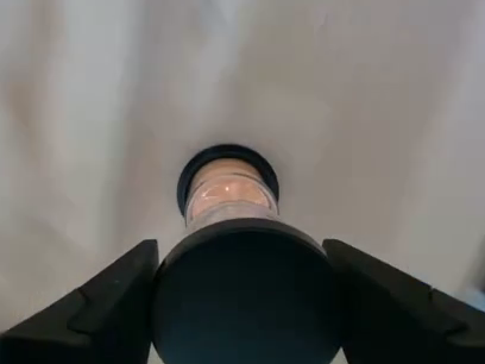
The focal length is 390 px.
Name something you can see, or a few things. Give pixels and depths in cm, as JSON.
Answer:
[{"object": "black round disc", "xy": [244, 301], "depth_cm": 8.2}]

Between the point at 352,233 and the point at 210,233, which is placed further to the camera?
the point at 352,233

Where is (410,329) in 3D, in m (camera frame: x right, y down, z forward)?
(0.029, 0.026, 0.070)

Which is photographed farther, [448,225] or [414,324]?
[448,225]

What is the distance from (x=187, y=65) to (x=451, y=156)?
0.12 meters

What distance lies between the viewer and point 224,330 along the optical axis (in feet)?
0.27

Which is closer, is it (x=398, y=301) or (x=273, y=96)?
(x=398, y=301)

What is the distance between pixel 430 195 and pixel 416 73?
55 millimetres

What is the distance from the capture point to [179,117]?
6.88 inches

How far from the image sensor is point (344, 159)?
7.05 inches

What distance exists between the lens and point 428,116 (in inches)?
6.84

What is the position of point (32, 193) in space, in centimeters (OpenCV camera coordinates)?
(-10.7, 0.6, 18.5)

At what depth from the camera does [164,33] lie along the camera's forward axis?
165 mm

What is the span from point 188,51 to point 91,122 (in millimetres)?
56

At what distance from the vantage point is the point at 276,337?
3.33 inches

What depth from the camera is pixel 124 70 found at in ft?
0.56

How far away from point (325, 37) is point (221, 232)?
0.12 meters

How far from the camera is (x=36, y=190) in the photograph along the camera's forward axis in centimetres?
18.5
